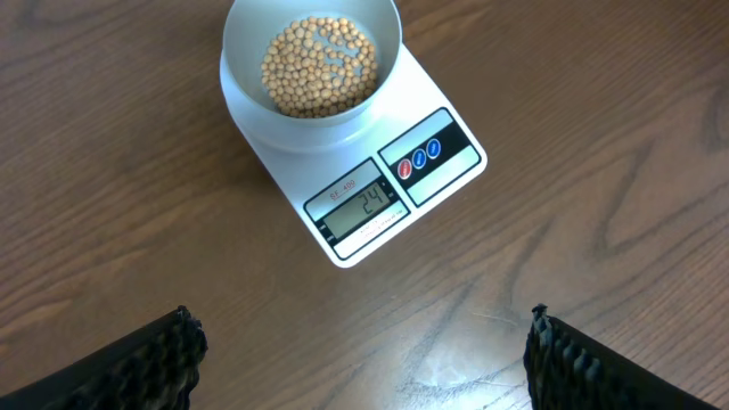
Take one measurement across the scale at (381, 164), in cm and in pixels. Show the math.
Real span ≈ 15.1 cm
Edge pixels: (269, 172), (420, 66)
Span in the image = √((420 − 269)² + (172 − 66)²) = 184 px
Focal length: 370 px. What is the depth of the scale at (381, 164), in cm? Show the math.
Depth = focal length × real span / span in the image = 370 × 15.1 / 184 = 30.4 cm
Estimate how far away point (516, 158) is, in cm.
31.6
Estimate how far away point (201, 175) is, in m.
0.318
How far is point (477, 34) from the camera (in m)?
0.334
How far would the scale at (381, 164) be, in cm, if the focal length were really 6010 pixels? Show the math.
Depth = focal length × real span / span in the image = 6010 × 15.1 / 184 = 493.2 cm
